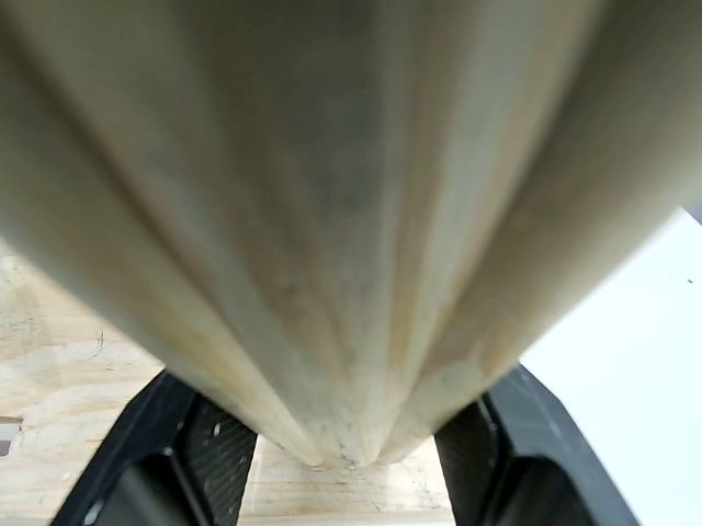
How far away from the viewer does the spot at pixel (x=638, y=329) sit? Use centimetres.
Looks like 19.4 centimetres.
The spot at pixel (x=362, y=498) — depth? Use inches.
I'd estimate 4.1 inches.
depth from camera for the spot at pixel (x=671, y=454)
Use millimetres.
151 millimetres or so.
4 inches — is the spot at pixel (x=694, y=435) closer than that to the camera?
no
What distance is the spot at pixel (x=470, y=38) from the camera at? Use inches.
Looks like 1.3 inches.
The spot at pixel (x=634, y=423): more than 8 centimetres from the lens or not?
yes
